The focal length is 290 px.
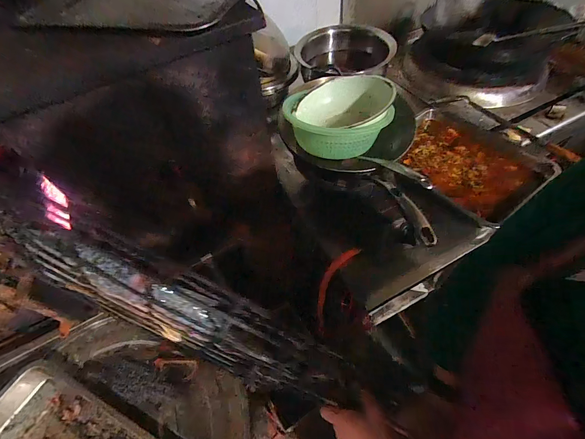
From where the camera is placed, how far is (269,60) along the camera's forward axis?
2.899 feet

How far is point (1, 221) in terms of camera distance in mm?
469

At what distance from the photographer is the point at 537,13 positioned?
1102 mm

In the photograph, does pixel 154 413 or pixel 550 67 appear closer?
pixel 154 413

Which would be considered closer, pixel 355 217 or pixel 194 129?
pixel 194 129

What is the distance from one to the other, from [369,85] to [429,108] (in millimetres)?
307

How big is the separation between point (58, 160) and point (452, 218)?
2.675 feet

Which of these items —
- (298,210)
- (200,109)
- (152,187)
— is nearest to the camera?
(200,109)

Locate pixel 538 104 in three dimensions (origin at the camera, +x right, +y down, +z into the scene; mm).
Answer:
(867, -405, 1032)

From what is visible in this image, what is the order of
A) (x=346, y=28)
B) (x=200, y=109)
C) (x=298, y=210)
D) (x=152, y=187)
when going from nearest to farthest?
(x=200, y=109), (x=152, y=187), (x=298, y=210), (x=346, y=28)

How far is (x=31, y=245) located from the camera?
0.506 meters

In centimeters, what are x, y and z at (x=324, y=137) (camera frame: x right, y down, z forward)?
(6.8, -17.5, 62.1)

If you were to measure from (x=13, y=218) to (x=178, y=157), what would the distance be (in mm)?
285

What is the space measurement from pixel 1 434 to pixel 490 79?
1595 millimetres

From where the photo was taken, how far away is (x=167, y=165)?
1.971 ft

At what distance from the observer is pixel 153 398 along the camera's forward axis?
0.565 meters

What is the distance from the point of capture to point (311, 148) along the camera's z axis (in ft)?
2.216

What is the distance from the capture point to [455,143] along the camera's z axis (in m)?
0.859

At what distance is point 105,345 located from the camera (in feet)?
2.107

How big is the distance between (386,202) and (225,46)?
42.6cm

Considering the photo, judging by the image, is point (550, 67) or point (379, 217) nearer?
point (379, 217)

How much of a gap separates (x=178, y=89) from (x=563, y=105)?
1103 millimetres

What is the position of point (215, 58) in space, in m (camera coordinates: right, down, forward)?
(-0.127, -0.267, 0.486)
